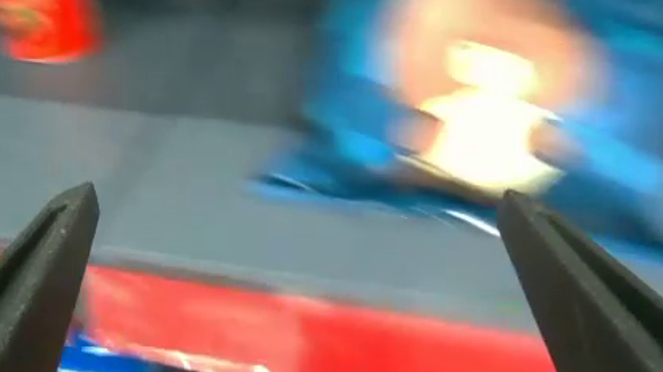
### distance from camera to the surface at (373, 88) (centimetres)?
Roughly 25.0 cm

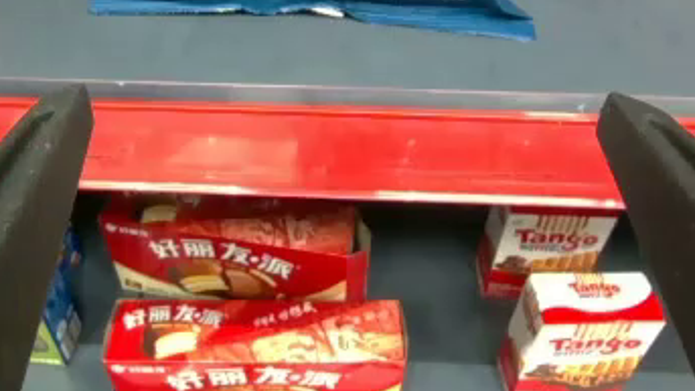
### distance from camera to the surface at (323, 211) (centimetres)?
Roughly 59.9 cm

